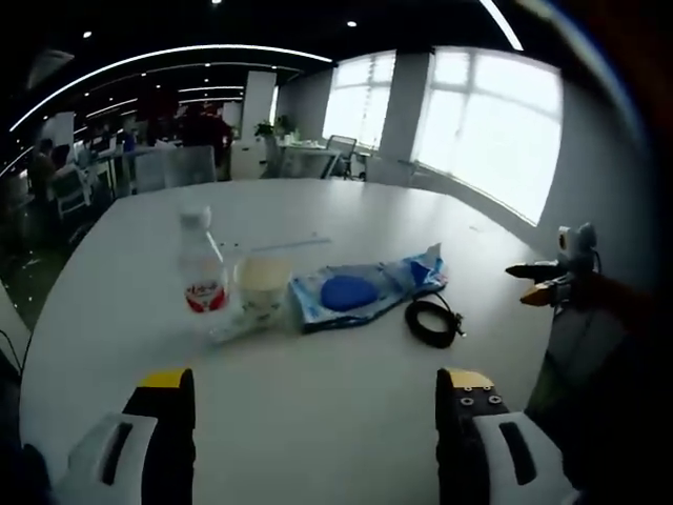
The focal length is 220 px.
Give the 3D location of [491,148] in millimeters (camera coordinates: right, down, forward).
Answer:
(1686, -1192, 1586)

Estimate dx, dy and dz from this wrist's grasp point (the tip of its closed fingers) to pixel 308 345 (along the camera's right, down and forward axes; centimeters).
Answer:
(-2.3, 5.7, 16.0)

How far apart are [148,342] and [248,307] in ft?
0.575

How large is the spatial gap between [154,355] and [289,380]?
0.651ft

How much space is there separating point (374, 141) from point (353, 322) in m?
3.432

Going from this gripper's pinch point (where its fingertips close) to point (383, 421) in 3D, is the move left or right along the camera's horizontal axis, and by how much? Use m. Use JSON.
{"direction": "right", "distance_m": 0.067}

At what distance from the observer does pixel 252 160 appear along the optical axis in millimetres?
2665

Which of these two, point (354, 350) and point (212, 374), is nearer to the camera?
point (212, 374)

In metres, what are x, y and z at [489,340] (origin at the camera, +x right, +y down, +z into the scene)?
(0.291, 0.135, 0.305)

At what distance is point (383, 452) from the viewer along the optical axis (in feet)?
0.564

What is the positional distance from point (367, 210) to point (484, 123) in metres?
2.203

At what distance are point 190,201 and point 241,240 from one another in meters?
0.361

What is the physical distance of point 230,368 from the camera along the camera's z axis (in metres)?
0.239

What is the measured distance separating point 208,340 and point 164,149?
43.52 inches

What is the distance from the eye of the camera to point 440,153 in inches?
87.02

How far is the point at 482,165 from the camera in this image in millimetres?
1752

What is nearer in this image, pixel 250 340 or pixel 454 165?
pixel 250 340

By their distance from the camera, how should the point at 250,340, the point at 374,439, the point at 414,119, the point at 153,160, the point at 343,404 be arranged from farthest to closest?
the point at 414,119 > the point at 153,160 > the point at 250,340 > the point at 343,404 > the point at 374,439

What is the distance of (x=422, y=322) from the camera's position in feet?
1.093

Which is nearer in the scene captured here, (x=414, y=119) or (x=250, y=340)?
(x=250, y=340)

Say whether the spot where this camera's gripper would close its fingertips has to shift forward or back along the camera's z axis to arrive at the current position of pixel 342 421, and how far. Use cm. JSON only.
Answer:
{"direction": "forward", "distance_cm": 7.9}

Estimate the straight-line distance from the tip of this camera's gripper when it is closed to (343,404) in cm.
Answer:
14.9

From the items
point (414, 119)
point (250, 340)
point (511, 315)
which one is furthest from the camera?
point (414, 119)

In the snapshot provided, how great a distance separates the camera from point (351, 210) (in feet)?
2.172

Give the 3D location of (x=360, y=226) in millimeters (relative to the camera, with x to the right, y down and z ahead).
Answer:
(86, -101, 577)

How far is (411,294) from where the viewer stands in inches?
15.25

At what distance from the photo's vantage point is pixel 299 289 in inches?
13.65
